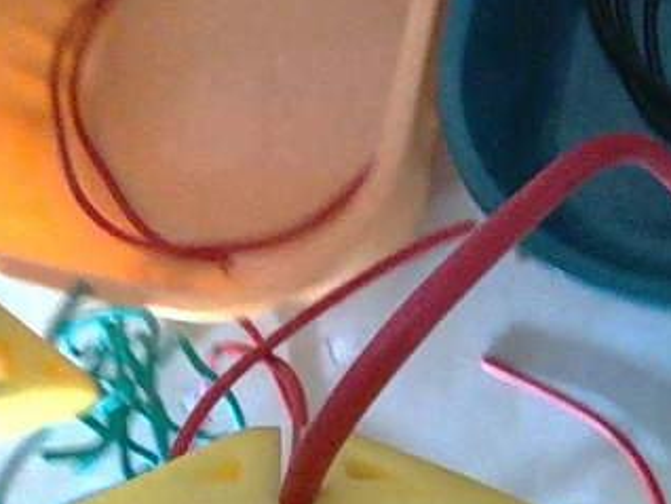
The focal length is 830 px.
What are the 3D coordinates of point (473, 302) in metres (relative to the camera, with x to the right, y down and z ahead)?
(0.038, 0.014, 0.238)

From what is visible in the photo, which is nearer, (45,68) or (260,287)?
(260,287)

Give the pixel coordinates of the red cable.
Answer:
[615,150]

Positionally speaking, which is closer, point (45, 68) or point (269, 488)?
point (269, 488)

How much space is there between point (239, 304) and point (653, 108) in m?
0.123

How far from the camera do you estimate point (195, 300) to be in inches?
7.60

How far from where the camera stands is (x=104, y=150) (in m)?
0.288

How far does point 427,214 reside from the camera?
24.5 centimetres

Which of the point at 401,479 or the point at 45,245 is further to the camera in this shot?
the point at 45,245

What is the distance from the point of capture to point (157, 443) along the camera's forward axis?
25.4 centimetres

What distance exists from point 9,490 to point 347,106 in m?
0.170

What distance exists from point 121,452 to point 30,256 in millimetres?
65

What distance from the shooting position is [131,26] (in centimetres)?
29.4

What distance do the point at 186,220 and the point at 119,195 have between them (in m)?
0.028

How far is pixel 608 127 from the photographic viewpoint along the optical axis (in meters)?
0.230

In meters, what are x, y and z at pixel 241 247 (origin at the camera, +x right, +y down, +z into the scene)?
(-0.030, -0.002, 0.260)

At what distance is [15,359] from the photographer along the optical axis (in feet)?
0.618

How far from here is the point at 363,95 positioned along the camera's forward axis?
0.257 meters
